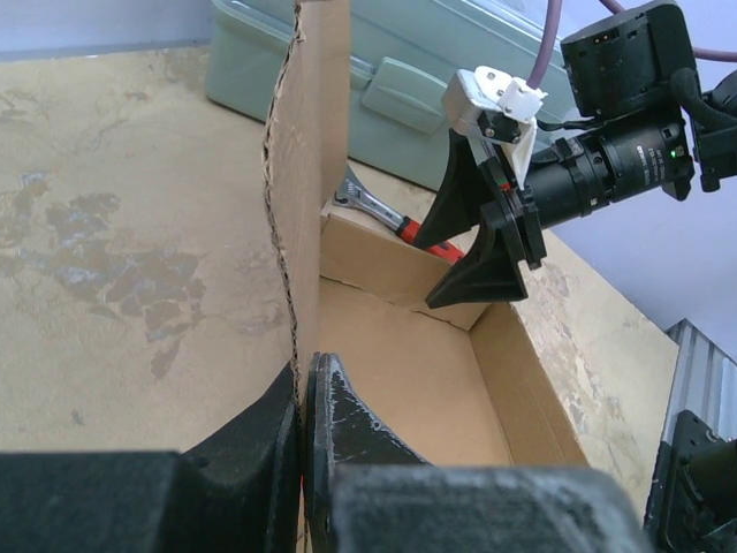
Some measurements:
1. Are the camera and the spot at (653, 497) more than 30 inches apart?
nope
2. Is the spot at (172, 442) more remote from the camera than the spot at (602, 197)?
nope
3. What depth would a depth sensor at the camera report for the spot at (462, 452)? Use a full sentence.
Along the camera's viewing axis, the spot at (462, 452) is 15.8 inches out.
4. Find the depth of the spot at (13, 161). Use a full sentence.
Looking through the camera, the spot at (13, 161) is about 14.8 inches away.
5. Tell me how far into the scene the spot at (14, 366) sits, measured from the camera. Use a full sentence.
The scene depth at the spot at (14, 366) is 11.3 inches.
6. How much is the distance from the spot at (172, 442) to the spot at (722, 145)? Use a full sentence.
The distance from the spot at (172, 442) to the spot at (722, 145) is 15.3 inches.
